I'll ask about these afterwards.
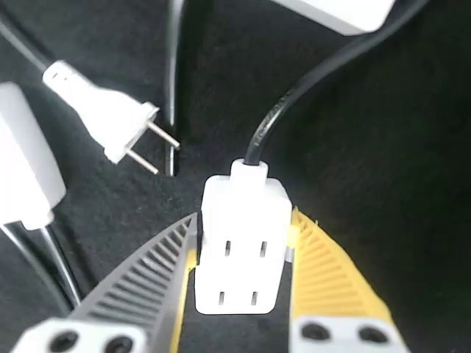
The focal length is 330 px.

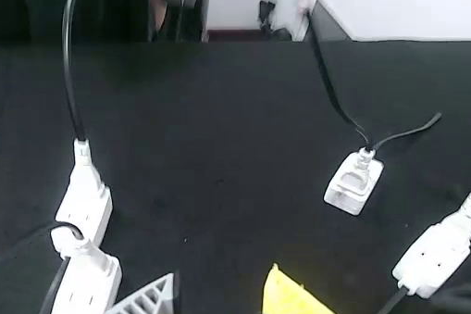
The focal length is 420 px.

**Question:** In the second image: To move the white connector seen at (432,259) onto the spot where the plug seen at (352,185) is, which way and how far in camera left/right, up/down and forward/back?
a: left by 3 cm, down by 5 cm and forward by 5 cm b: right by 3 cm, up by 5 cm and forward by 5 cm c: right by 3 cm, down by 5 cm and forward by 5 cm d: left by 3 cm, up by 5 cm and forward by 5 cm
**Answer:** d: left by 3 cm, up by 5 cm and forward by 5 cm

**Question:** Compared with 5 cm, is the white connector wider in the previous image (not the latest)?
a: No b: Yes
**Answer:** a: No

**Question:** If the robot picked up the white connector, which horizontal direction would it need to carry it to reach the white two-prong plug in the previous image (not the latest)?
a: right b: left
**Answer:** b: left

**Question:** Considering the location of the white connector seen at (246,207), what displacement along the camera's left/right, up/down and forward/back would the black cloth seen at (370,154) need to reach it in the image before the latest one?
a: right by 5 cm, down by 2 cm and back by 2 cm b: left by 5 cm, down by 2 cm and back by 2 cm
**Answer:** b: left by 5 cm, down by 2 cm and back by 2 cm

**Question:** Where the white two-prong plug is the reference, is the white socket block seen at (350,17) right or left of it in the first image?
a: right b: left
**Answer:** a: right

